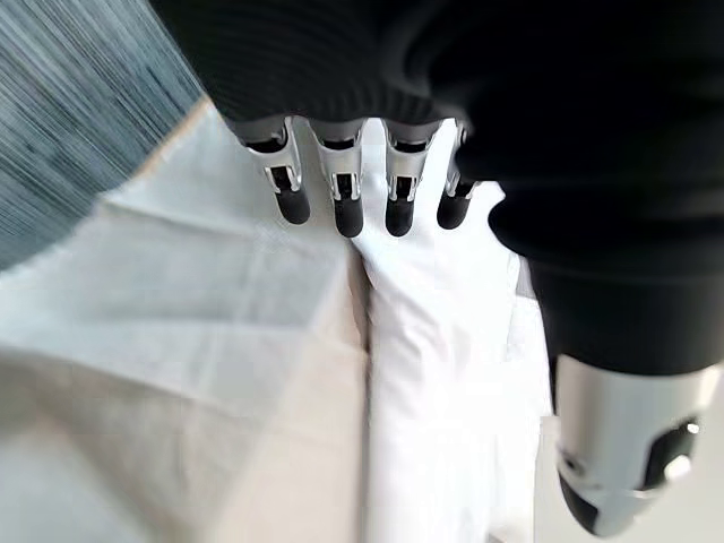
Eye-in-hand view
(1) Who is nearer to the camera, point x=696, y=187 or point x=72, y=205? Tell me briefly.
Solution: Point x=696, y=187, I think.
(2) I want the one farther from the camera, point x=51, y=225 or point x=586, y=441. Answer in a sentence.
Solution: Point x=51, y=225 is further.
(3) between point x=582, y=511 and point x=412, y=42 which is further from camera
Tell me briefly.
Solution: Point x=582, y=511, by depth.
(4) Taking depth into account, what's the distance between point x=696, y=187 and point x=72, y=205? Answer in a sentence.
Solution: They're about 65.3cm apart.
